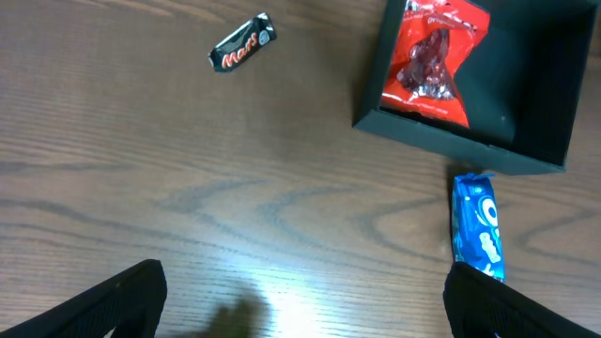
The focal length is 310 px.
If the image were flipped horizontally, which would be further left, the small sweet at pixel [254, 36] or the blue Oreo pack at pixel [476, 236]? the blue Oreo pack
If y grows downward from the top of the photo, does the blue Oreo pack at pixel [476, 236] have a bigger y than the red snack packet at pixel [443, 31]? yes
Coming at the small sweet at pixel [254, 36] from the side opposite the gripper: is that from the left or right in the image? left
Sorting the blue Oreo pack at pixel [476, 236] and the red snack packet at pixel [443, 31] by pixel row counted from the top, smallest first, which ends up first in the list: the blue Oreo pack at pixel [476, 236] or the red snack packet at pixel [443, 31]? the red snack packet
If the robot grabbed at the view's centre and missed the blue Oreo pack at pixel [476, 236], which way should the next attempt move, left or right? right
